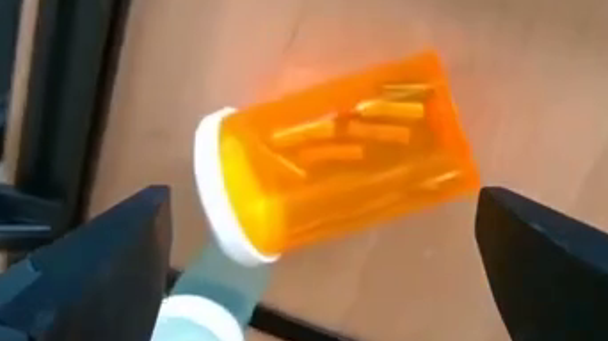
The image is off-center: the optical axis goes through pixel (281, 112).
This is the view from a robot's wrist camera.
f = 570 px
Query: What translation vector, in mm, points from the camera to the orange bottle? Axes: x right, y down, z forward.
Result: 18, 16, 173
